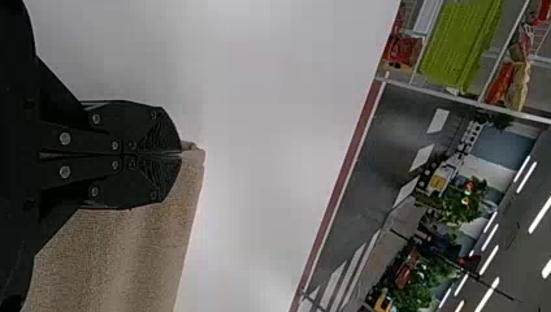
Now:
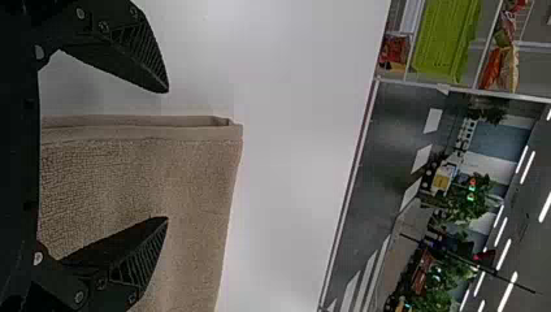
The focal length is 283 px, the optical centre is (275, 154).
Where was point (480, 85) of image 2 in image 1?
[486, 98]
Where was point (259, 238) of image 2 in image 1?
[228, 249]
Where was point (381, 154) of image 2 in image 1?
[381, 150]
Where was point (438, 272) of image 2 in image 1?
[423, 269]
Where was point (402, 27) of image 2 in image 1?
[416, 27]
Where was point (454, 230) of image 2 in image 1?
[444, 231]
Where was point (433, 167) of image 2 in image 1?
[432, 167]
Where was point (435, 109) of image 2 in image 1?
[442, 110]
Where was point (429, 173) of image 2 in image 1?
[427, 173]
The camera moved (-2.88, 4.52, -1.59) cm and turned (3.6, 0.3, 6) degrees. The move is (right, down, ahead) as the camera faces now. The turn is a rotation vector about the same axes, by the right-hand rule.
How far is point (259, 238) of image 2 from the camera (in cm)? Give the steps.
Match in image 1: (228, 249)
Lens distortion: small
With the camera's turn undone = (228, 249) rotated by (-3.6, -0.3, -6) degrees = (237, 274)
Parallax in y = 274 − 238 = 36 px
Pixels from centre = 274 − 154 = 120 px
Depth = (focal length × move down − pixels from centre × move ahead) ÷ parallax = (283 × 4.52 − 120 × (-1.59)) ÷ 36 = (1279.16 − (-190.8)) ÷ 36 = 1469.96 ÷ 36 = 40.8 cm
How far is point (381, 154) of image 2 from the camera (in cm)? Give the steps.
Match in image 1: (381, 150)
Lens distortion: small
With the camera's turn undone = (381, 150) rotated by (-3.6, -0.3, -6) degrees = (379, 157)
Parallax in y = 157 − 154 = 3 px, too small to triangulate
Depth by eye ≈ 390.3 cm
